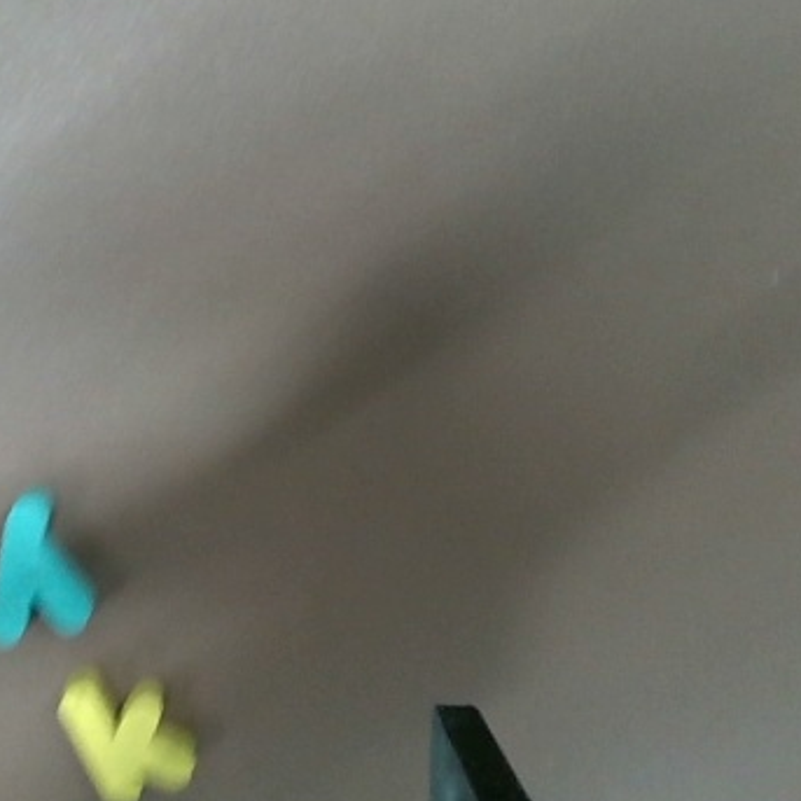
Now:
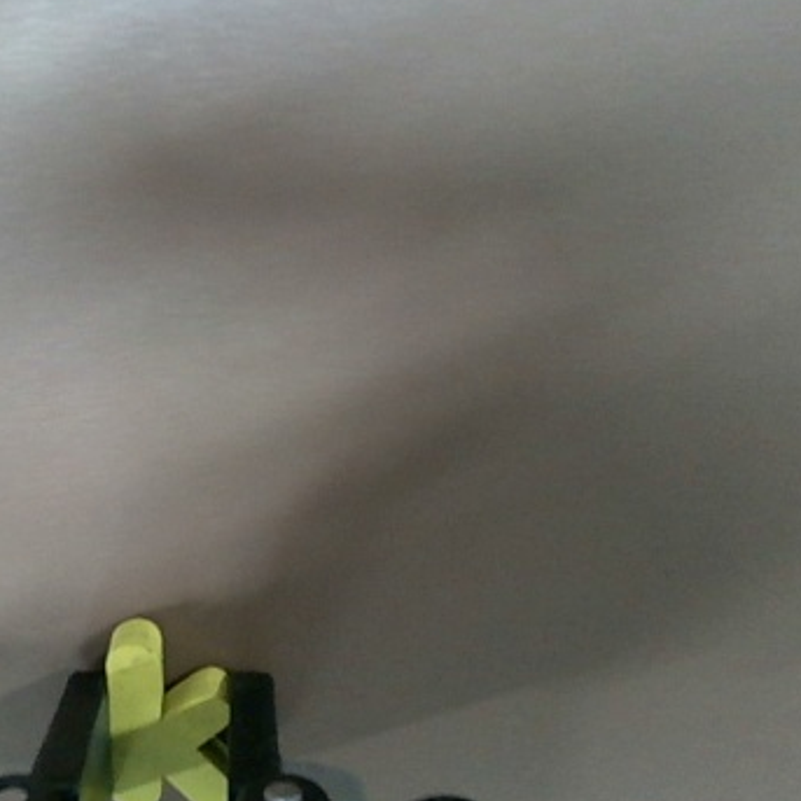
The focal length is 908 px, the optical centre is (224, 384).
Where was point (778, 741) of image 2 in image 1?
[525, 638]
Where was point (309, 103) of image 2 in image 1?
[75, 308]
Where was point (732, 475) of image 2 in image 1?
[425, 468]
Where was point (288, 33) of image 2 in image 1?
[50, 270]
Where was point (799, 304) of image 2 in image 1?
[426, 350]
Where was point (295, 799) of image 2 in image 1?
on the gripper
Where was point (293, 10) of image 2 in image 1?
[48, 255]
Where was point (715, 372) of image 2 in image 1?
[389, 406]
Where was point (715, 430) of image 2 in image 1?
[404, 442]
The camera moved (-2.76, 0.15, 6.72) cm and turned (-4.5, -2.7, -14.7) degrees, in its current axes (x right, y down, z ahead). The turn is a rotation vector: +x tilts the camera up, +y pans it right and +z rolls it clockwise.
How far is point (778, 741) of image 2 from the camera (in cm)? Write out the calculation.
Same point in image 1: (525, 638)
Lens distortion: small
Corrected for the turn = (525, 638) rotated by (4.5, 2.7, 14.7) degrees = (500, 639)
Shift in x = 500 - 778 = -278 px
Pixels from centre = 500 - 224 = 276 px
Depth = (focal length * move right - pixels from centre * move ahead) / shift = (908 * (-2.76) - 276 * 6.72) / (-278) = (-2506.08 - 1854.72) / (-278) = -4360.8 / (-278) = 15.7 cm
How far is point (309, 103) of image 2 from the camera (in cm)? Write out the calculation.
Same point in image 1: (75, 308)
Lens distortion: small
Corrected for the turn = (75, 308) rotated by (4.5, 2.7, 14.7) degrees = (150, 207)
Shift in x = 150 - 309 = -159 px
Pixels from centre = 150 - 224 = -74 px
Depth = (focal length * move right - pixels from centre * move ahead) / shift = (908 * (-2.76) - (-74) * 6.72) / (-159) = (-2506.08 - (-497.28)) / (-159) = -2008.8 / (-159) = 12.6 cm
